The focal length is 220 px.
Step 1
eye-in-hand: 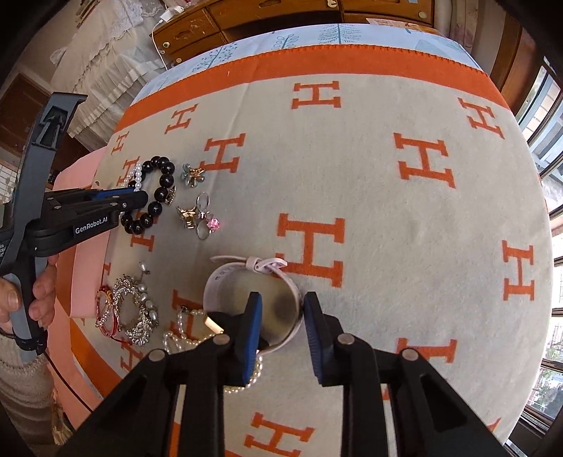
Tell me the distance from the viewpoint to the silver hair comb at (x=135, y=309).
about 176 millimetres
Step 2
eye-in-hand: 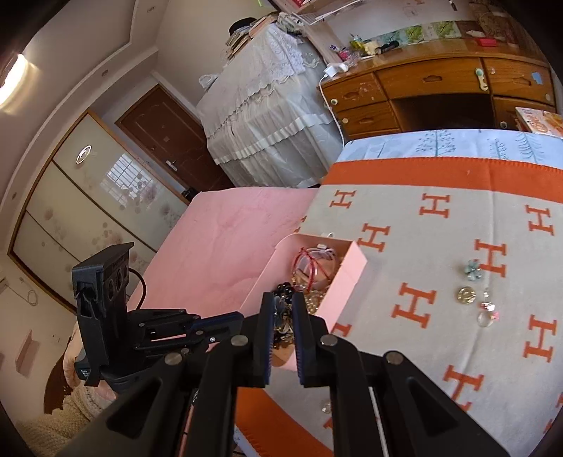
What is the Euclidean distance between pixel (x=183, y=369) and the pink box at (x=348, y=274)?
about 224 millimetres
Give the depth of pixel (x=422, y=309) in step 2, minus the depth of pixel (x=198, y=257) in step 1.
27 millimetres
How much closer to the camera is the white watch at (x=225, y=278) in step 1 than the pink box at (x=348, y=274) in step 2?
104 millimetres
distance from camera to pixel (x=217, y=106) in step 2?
about 1589 millimetres
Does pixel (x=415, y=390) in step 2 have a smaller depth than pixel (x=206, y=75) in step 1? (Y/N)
Y
